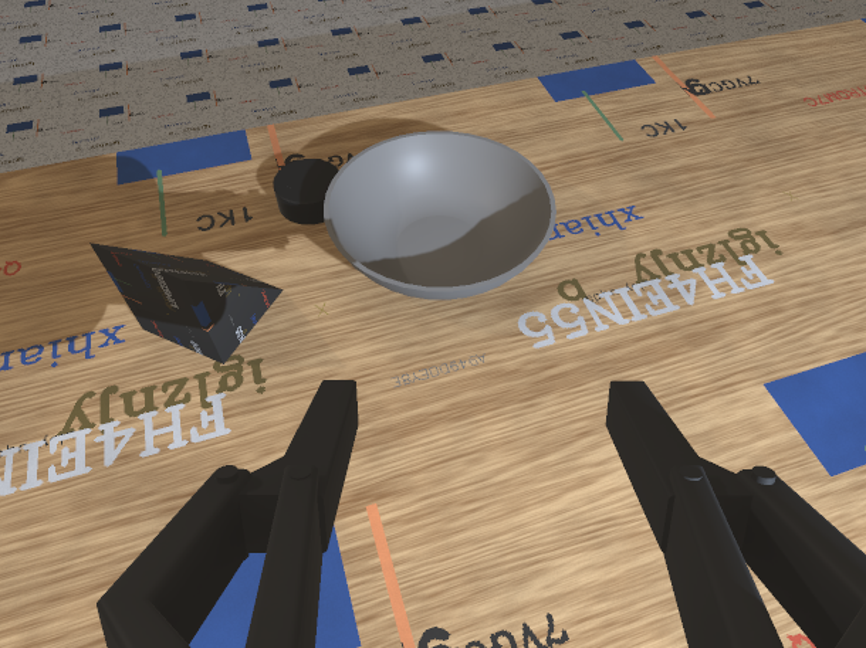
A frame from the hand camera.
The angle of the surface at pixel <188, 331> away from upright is 0°.
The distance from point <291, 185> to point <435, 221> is 0.099 m.
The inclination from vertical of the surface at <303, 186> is 90°.
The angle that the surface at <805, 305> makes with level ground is 0°.
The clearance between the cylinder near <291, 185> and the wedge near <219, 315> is 0.052 m.
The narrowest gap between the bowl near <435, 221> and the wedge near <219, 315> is 0.048 m.
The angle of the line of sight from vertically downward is 36°.
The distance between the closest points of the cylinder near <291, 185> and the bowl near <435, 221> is 0.016 m.
